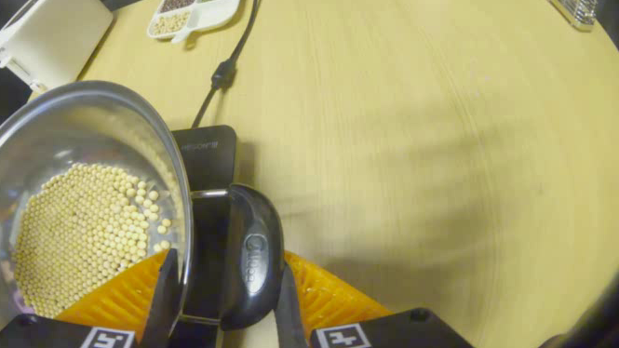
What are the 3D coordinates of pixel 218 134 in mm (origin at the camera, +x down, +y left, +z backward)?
(-35, 72, -225)

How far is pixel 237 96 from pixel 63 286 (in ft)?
0.906

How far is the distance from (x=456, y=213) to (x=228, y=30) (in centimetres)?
37.8

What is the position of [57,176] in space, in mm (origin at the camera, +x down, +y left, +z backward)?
(12, 226, -202)

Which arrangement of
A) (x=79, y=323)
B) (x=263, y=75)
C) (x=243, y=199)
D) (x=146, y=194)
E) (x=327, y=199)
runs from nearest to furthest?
(x=79, y=323)
(x=243, y=199)
(x=146, y=194)
(x=327, y=199)
(x=263, y=75)

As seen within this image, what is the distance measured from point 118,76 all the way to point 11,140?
0.798 feet

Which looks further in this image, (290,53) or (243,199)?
(290,53)

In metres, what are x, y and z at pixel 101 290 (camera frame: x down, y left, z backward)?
(0.057, 0.075, -0.089)

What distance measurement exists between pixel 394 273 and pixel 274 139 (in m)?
0.173

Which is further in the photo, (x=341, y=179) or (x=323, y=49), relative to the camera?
(x=323, y=49)

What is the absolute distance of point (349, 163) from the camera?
0.260 m

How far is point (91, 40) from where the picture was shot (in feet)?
1.296

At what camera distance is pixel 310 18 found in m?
0.349

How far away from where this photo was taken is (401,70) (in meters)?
0.292

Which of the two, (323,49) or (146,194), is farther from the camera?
(323,49)

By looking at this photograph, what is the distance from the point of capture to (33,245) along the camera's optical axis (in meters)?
0.176

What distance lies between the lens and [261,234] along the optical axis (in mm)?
128

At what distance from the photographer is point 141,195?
0.195 meters

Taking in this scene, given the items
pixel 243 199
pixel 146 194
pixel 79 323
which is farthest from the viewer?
pixel 146 194

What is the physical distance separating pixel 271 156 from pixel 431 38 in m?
0.247

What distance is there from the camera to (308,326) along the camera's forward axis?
8.9cm

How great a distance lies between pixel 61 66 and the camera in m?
0.348

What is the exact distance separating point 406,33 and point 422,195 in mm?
220
